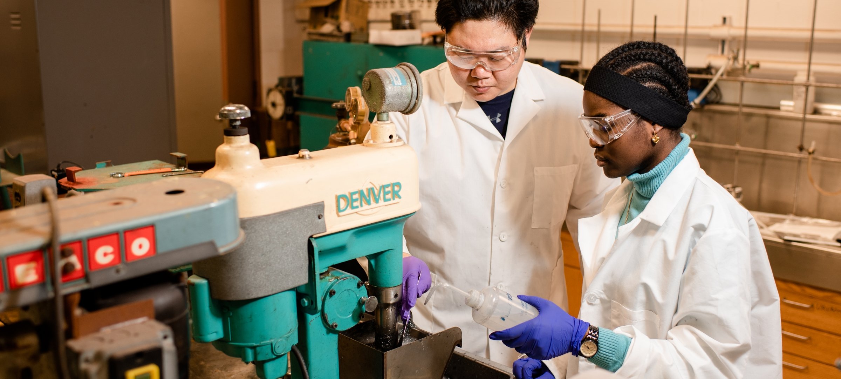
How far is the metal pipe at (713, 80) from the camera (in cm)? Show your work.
Edge pixels: (733, 56), (693, 106)
Real size ~ 31.0 cm
Size in the image = sqrt((733 - 693)**2 + (106 - 56)**2) = 64 px
Focal length ~ 620 px
Depth = focal length * real size / size in the image = 620 * 31.0 / 64 = 300.3 cm
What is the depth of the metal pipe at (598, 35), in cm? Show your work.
Edge pixels: (599, 8), (597, 60)
Real size ~ 30.6 cm
Size in the image = sqrt((599 - 597)**2 + (60 - 8)**2) = 52 px
Depth = focal length * real size / size in the image = 620 * 30.6 / 52 = 364.8 cm
